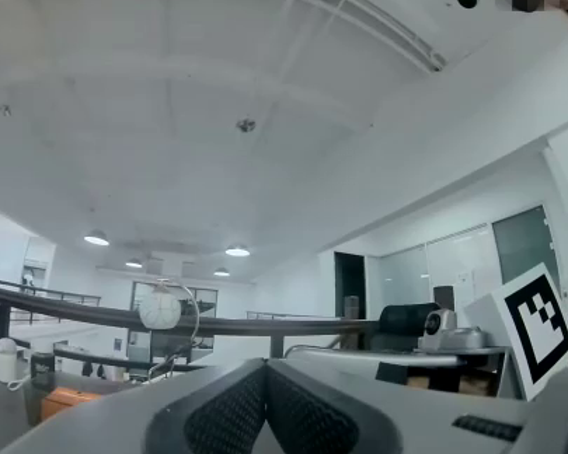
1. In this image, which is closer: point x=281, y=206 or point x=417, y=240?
point x=417, y=240
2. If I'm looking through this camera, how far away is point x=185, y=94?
around 8ft
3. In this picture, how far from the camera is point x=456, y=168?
around 6ft
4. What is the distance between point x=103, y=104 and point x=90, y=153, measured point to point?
around 4ft
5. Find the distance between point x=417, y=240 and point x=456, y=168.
around 8ft
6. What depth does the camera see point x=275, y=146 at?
around 11ft
